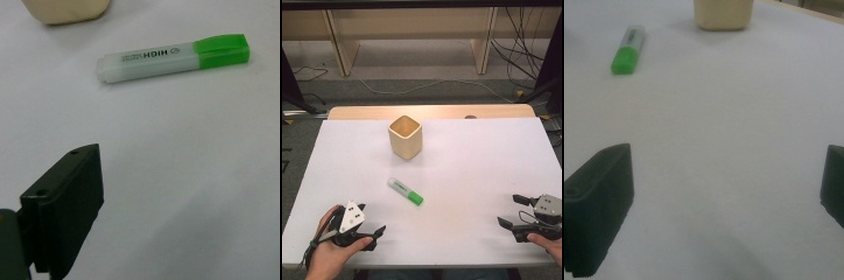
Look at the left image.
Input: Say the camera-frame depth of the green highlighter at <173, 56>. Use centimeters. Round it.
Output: 21 cm.
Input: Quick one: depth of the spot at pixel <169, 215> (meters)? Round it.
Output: 0.15 m.
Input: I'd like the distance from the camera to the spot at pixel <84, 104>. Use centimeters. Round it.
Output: 22 cm.
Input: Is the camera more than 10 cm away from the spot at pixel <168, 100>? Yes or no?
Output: Yes.
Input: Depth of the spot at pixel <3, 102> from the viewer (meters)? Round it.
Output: 0.24 m.
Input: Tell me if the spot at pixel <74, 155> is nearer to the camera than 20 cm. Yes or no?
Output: Yes.
